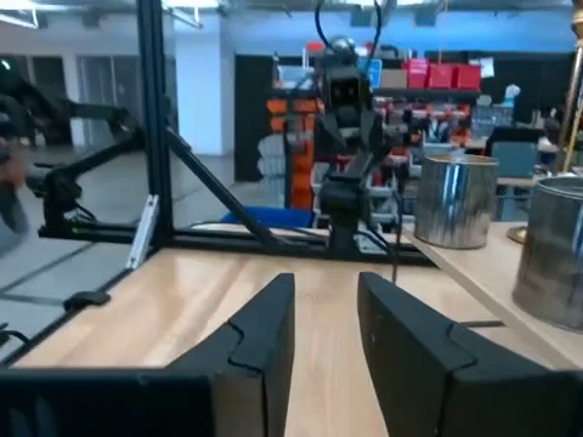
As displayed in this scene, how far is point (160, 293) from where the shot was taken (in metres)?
0.606

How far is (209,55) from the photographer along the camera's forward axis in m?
4.740

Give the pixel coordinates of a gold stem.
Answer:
(577,78)

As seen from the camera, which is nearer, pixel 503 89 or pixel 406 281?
pixel 406 281

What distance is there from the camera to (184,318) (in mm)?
538

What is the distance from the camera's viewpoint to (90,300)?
0.563 m

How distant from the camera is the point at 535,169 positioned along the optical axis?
2.088 m

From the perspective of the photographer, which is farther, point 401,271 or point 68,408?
point 401,271

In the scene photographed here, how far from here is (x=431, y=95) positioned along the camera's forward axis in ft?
7.050

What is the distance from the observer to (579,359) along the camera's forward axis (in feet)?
0.754

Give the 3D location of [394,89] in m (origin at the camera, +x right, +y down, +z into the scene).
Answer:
(0.563, -0.711, 2.170)

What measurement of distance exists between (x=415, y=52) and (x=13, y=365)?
4699 mm

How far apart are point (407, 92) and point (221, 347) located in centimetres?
230.9

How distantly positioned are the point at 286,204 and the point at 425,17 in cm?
302.2

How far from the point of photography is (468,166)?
38.2cm

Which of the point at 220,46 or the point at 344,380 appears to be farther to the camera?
the point at 220,46

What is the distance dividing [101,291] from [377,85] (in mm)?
1939

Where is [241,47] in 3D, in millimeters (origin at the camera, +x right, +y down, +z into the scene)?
(-603, -2035, 4683)
